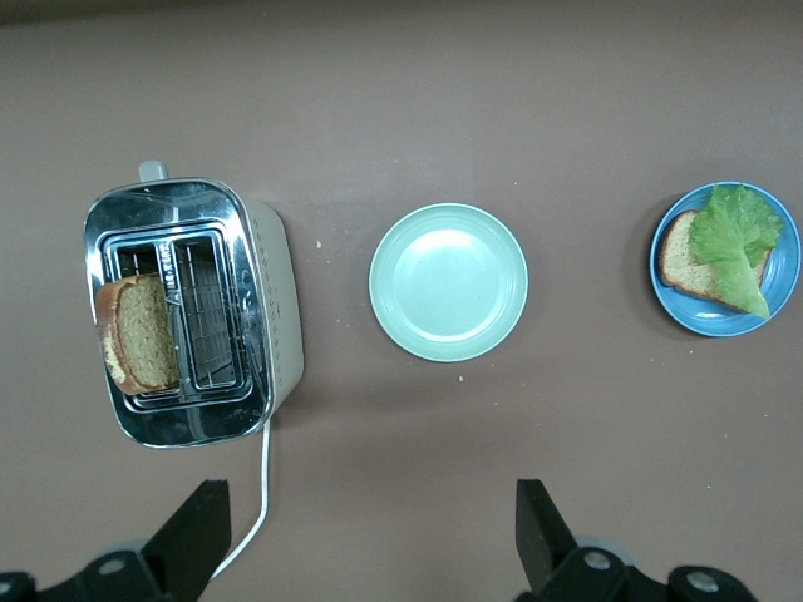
1. Does a forward translation of 10 centimeters leave the gripper's fingertips short of the point level with the slice? Reply YES or NO.
YES
2. To drag the slice across to the toaster, does it go up or down in the image?
up
3. Which sideways direction should the gripper take to line up with the toaster?
left
4. As pictured, are the gripper fingers to the right or the left of the slice?
right
